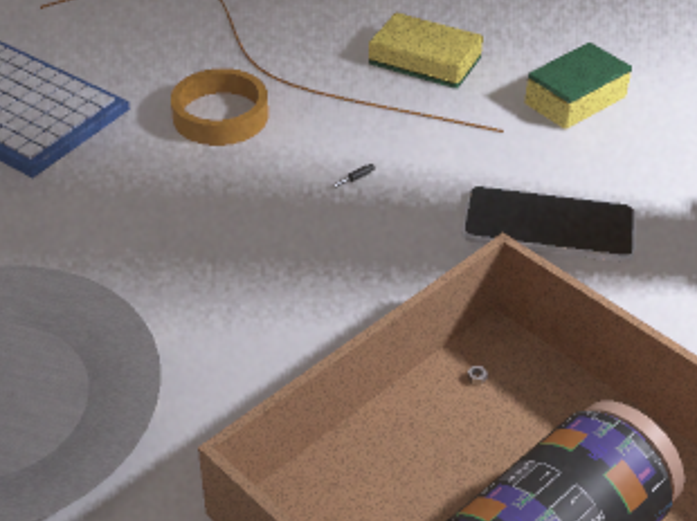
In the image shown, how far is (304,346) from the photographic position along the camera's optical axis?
93.0cm

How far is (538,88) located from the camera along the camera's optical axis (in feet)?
3.732

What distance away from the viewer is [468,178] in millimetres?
1082

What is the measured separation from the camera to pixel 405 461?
848 mm

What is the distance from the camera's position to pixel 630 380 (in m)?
0.881

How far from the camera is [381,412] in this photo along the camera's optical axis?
88.0cm

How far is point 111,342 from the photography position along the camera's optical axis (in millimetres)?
915

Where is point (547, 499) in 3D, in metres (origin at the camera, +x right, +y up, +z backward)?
(0.119, -0.144, -0.721)

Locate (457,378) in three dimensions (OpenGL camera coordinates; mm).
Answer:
(82, -89, -905)

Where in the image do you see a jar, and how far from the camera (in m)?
[560,517], 0.715 m

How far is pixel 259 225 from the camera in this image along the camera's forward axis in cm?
103.2
